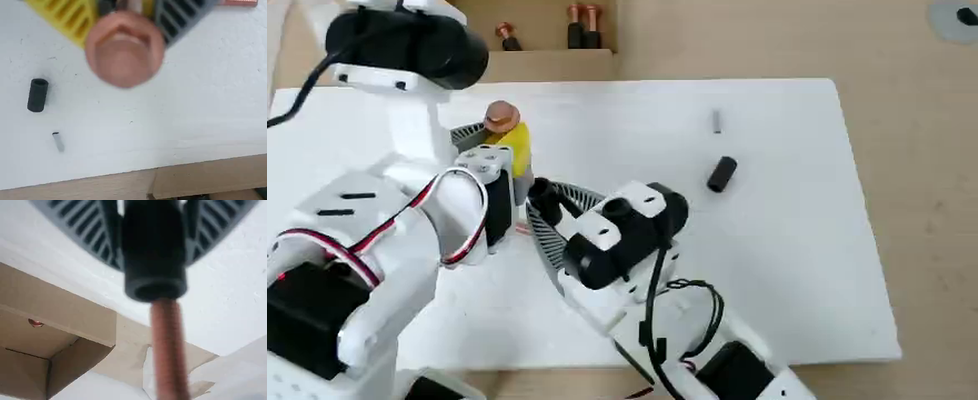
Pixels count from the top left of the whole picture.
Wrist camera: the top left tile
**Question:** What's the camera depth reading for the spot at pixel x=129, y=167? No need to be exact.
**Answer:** Approximately 0.32 metres.

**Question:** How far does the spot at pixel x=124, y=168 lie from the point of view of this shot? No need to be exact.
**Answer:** Approximately 0.32 metres.

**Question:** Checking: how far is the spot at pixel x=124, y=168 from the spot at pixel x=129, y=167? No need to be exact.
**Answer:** Approximately 0.01 metres.

